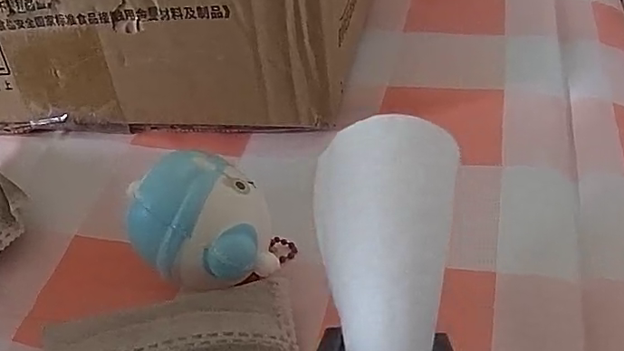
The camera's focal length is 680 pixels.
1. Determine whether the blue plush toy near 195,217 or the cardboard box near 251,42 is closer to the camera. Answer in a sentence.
Between the blue plush toy near 195,217 and the cardboard box near 251,42, the one closer to the camera is the blue plush toy.
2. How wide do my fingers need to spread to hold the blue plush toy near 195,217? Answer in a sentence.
From the image, the width of the blue plush toy near 195,217 is estimated at 0.048 m.
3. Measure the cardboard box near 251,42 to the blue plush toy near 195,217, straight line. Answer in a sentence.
distance from the cardboard box near 251,42 to the blue plush toy near 195,217 is roughly 0.087 m
